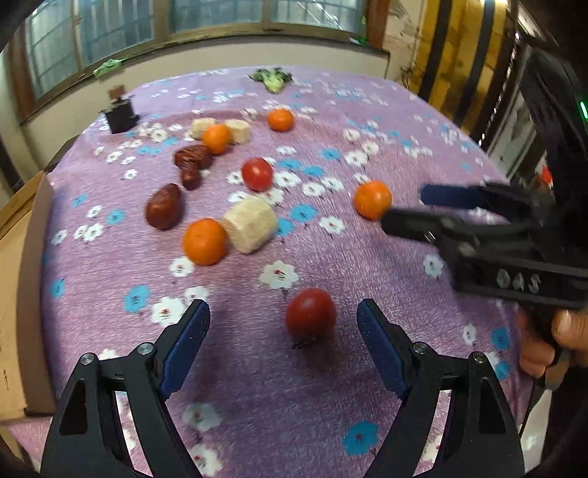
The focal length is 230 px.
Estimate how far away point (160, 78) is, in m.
0.935
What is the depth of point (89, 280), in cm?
14.1
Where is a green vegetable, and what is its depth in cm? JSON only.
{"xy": [274, 80], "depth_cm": 38.8}
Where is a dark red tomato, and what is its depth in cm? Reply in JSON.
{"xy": [258, 173], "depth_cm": 19.2}
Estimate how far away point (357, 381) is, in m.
0.115
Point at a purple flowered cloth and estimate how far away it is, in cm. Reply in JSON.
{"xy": [258, 407], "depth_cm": 10.3}
